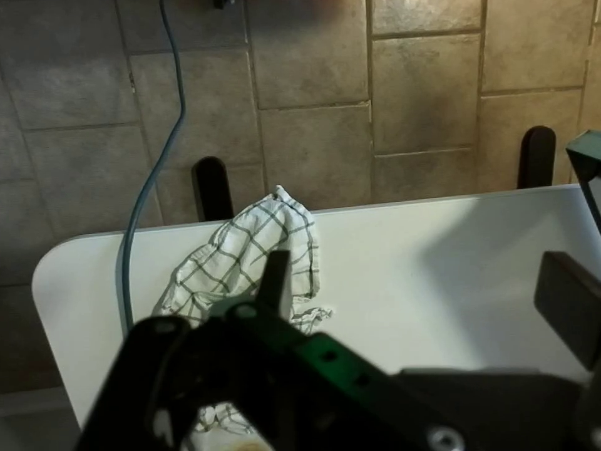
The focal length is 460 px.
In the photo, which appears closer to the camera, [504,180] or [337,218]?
[337,218]

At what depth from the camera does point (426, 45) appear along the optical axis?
4.040 ft

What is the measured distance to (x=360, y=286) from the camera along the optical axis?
0.619 metres

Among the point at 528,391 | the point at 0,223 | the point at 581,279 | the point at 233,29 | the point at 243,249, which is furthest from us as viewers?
the point at 0,223

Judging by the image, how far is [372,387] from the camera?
8.4cm

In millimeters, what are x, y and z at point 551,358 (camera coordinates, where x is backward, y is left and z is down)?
(-678, -381, 202)

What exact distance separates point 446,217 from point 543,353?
28.0 centimetres

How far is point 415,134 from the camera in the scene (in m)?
1.314

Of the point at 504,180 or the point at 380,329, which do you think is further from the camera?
the point at 504,180

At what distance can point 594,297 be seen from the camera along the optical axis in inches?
4.88

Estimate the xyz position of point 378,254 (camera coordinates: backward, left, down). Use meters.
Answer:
(-0.604, -0.104, 0.039)

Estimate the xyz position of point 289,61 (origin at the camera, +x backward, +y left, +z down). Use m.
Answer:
(-1.228, 0.028, -0.438)

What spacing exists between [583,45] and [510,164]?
37.3 centimetres

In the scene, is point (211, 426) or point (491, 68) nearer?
point (211, 426)

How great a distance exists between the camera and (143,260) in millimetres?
598

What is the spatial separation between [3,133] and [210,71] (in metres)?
0.581

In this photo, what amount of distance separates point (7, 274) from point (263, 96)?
0.934 meters

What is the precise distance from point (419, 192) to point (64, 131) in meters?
1.013

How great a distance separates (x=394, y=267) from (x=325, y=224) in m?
0.114

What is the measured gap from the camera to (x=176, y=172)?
1.323 m

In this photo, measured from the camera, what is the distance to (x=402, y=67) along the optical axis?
4.091 feet

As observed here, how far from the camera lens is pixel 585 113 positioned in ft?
4.331

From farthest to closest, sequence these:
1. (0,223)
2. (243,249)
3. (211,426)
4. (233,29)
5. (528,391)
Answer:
(0,223) → (233,29) → (211,426) → (243,249) → (528,391)
